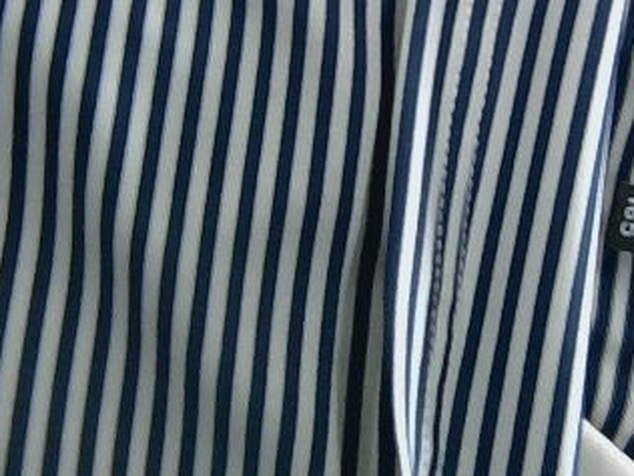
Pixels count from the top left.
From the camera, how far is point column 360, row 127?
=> ~18.0 centimetres
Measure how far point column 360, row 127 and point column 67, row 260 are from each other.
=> ~6.1 centimetres
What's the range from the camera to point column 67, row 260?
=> ~17.8 centimetres
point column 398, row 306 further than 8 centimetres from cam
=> yes
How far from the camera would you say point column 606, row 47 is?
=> ~17.5 centimetres
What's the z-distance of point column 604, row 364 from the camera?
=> ~18.9 centimetres
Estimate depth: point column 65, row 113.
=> ~17.5 centimetres
